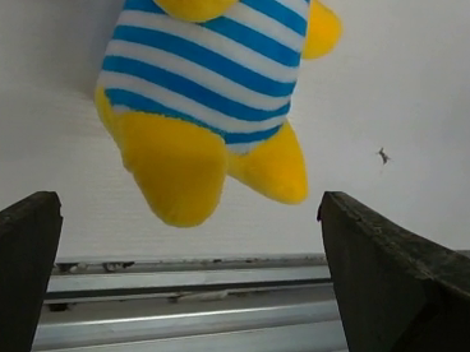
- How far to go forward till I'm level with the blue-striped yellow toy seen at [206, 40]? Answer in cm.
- 4.6 cm.
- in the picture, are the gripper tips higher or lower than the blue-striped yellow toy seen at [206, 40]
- Lower.
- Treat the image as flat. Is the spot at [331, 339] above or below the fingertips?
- Below.
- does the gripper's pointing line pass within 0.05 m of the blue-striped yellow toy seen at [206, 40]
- Yes.
